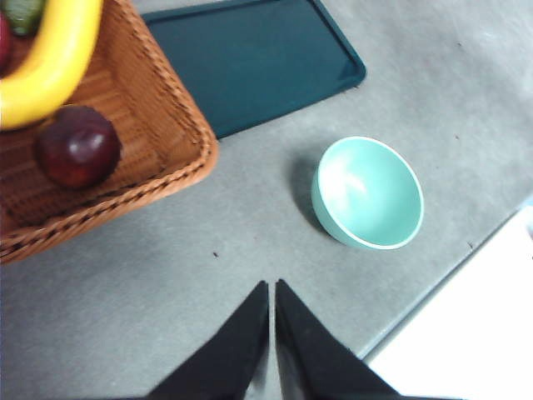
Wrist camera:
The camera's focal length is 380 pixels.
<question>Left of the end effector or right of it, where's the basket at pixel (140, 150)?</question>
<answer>Left</answer>
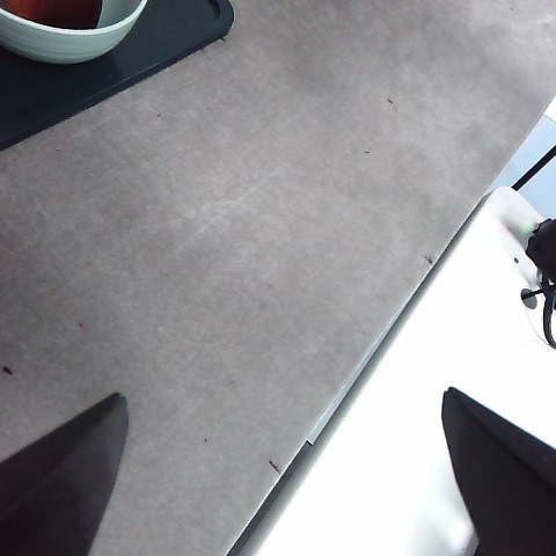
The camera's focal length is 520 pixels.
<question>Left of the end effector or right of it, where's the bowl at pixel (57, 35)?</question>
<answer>Left</answer>
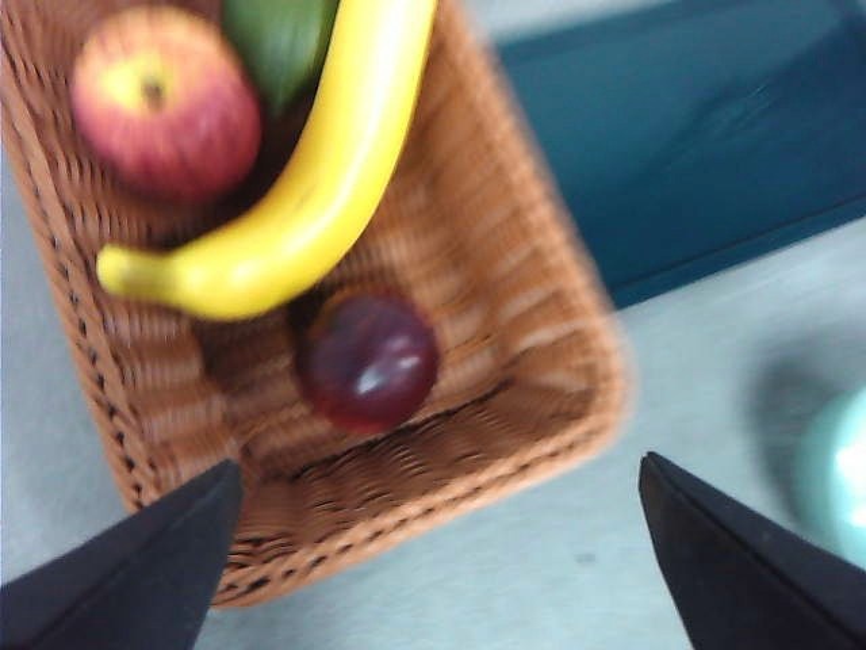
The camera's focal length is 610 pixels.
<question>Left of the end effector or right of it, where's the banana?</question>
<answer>Left</answer>
